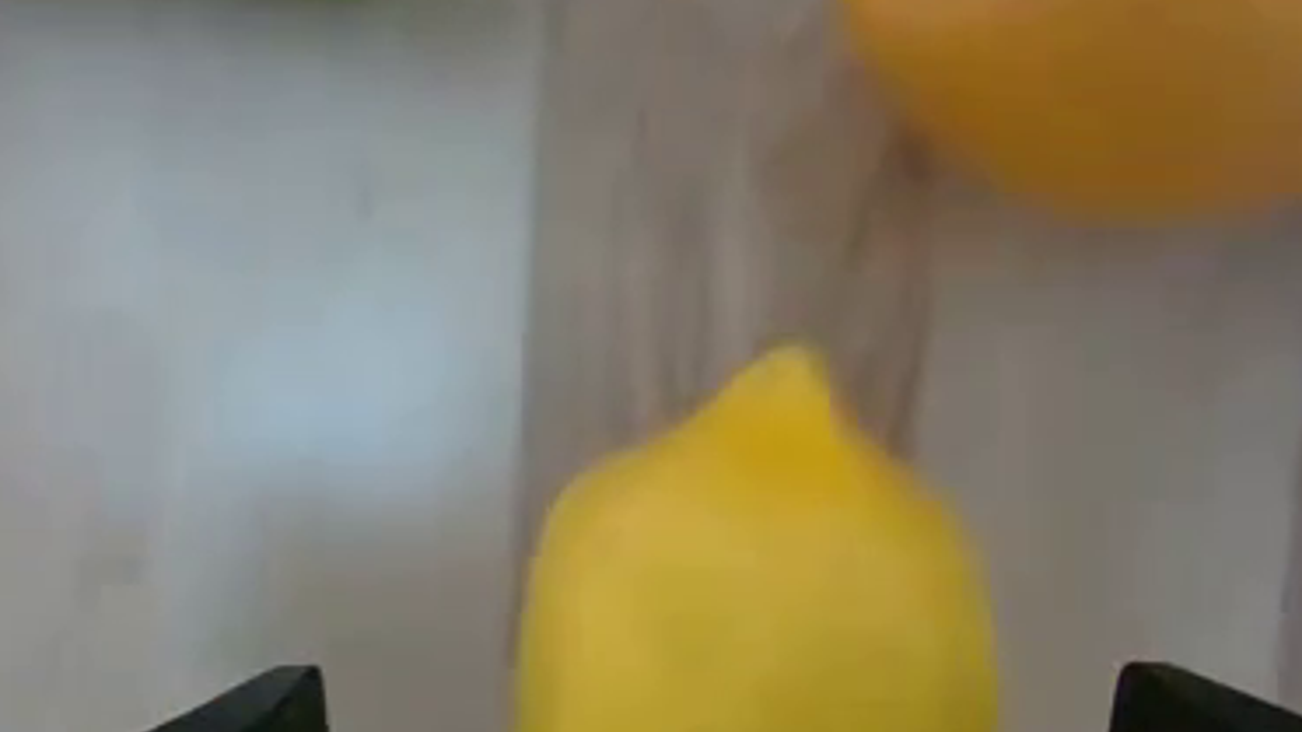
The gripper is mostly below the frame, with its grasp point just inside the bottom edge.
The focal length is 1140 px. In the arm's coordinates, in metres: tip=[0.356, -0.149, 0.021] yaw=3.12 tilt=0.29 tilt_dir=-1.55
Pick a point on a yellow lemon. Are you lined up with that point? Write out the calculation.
Yellow lemon: pixel (754, 726)
Going straight down, the gripper lands at: (720, 724)
Gap right in the image ≈ 0.003 m
Gap up in the image ≈ 0.000 m
Image right, in the arm's axes = (cos(yaw), sin(yaw)) = (cos(3.12), sin(3.12)) = (-1.000, 0.022)
Image up, in the arm's axes = (-sin(yaw), cos(yaw)) = (-0.022, -1.000)
Move = gap right × image right + gap up × image up = 0.003 × (-1.000, 0.022) + 0.000 × (-0.022, -1.000) = (-0.003, 0.000) m
Goal = tip + move = (0.356, -0.149) + (-0.003, 0.000) = (0.353, -0.149) m
Distance to move = √((-0.003)² + 0.000²) = 0.003 m
Lined up (within 0.02 m)? 0.003 < 0.02, so yes
